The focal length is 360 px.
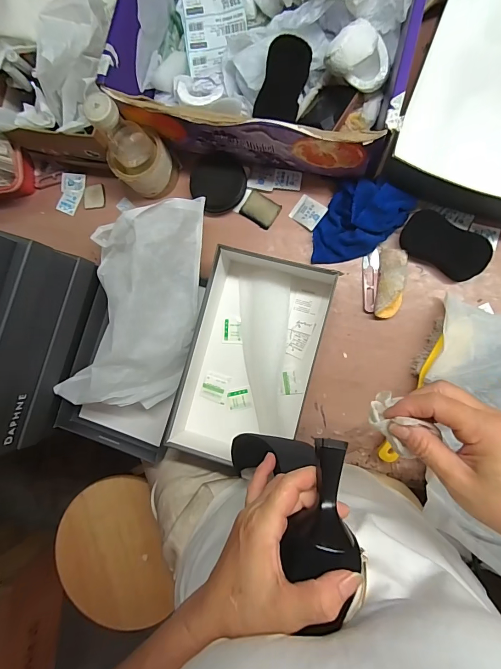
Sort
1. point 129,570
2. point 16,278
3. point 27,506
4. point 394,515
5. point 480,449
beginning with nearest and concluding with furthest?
point 480,449 → point 394,515 → point 16,278 → point 129,570 → point 27,506

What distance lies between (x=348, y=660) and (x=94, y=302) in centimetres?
55.2

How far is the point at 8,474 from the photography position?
1.516m

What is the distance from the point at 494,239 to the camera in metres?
0.539

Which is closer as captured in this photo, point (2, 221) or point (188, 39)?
point (188, 39)

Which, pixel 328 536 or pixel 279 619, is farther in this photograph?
pixel 328 536

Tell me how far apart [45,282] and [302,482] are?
0.425 metres

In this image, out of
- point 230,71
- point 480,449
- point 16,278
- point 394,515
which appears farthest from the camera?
point 230,71

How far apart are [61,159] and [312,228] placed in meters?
0.453

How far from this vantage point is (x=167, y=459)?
1.969 feet

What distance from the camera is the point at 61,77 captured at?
0.528 metres

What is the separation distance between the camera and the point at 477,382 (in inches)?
18.67

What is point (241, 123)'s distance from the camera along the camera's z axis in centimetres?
46.4

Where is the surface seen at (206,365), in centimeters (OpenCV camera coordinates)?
(-7.3, 5.1, 60.2)

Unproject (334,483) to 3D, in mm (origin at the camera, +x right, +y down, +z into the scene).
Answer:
(66, 117, 288)

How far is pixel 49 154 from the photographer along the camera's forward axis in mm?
619

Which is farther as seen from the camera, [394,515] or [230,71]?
[230,71]

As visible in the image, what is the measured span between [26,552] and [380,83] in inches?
58.52

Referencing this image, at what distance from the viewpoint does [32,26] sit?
49.2 cm

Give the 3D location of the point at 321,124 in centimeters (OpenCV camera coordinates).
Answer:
(11.8, -34.8, 58.2)

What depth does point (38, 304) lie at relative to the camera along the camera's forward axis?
0.493 meters

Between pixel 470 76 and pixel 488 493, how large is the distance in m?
0.556

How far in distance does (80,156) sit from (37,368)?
1.172ft
